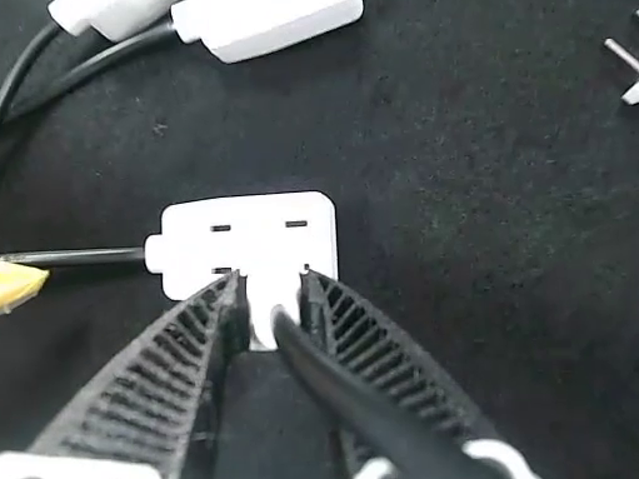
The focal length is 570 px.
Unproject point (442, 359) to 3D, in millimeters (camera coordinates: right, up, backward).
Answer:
(36, -35, -172)

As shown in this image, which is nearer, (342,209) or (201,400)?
(201,400)

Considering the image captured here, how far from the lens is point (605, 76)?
6.79 inches

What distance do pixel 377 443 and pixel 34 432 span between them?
14.2 centimetres

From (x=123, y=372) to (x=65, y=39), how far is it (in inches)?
5.48

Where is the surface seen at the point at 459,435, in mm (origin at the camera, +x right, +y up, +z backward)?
(20, -29, -86)

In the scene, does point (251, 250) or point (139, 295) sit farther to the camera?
point (139, 295)

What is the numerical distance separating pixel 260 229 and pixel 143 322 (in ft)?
0.194

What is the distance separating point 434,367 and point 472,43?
11.7cm

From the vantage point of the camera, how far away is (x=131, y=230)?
0.597 feet

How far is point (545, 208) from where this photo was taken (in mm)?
172

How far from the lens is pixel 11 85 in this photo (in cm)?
17.8

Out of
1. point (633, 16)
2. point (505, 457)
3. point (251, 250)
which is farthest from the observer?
point (633, 16)

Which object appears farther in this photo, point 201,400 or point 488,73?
point 488,73

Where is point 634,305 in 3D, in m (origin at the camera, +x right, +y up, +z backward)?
(0.091, -0.019, -0.168)

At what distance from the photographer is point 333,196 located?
0.582 ft

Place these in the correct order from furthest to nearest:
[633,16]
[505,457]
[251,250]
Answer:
[633,16], [251,250], [505,457]

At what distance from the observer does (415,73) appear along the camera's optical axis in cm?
17.7

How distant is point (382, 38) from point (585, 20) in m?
0.062

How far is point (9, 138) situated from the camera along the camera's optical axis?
188mm

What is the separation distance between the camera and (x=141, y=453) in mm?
82

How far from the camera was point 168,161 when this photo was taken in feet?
0.598

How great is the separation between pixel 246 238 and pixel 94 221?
66mm
